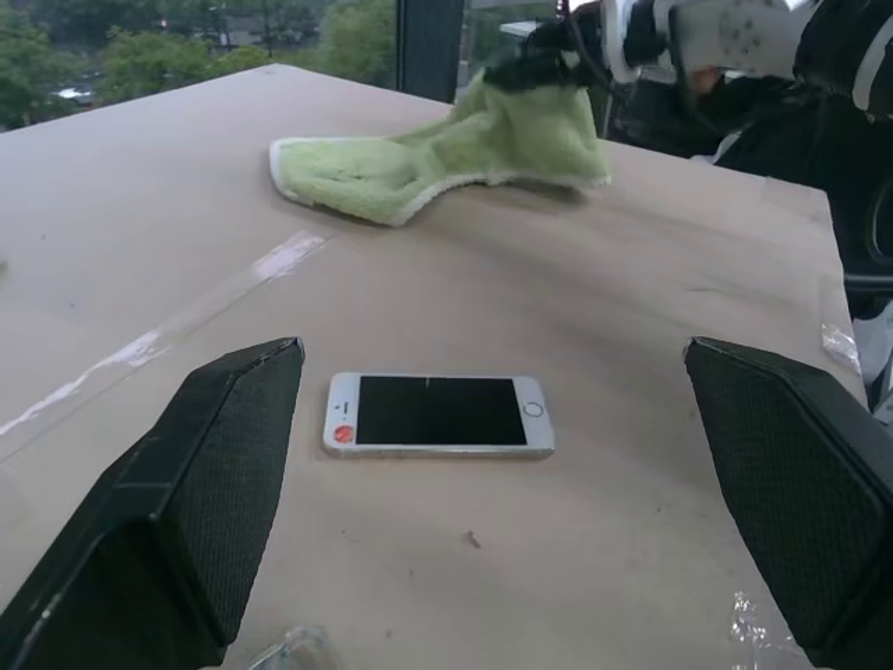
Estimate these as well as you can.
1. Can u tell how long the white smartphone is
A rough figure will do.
0.11 m
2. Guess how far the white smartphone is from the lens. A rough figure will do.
0.28 m
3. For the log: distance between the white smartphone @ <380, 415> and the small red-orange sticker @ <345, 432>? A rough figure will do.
0.02 m
